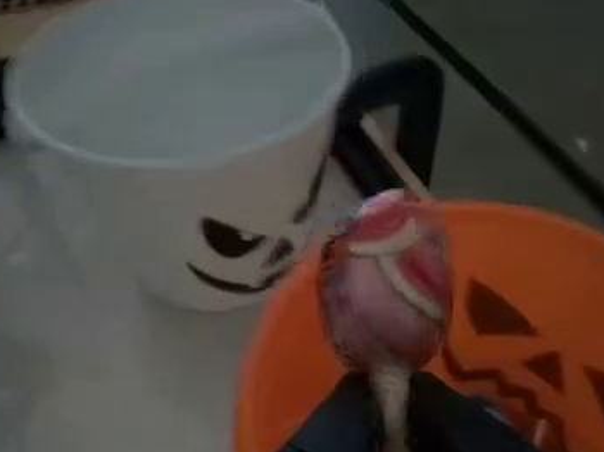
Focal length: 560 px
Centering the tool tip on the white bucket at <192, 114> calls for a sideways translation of 9.1 centimeters left.
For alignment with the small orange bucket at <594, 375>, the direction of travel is right.
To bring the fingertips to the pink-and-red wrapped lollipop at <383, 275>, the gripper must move 0.3 centimeters left, 2.6 centimeters up and 0.5 centimeters back.
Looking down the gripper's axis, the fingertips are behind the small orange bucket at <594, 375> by 9.1 centimeters.
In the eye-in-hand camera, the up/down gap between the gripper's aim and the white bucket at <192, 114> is 4.2 centimeters up.
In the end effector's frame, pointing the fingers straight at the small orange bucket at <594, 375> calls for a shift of 8.5 centimeters right and 4.5 centimeters down.
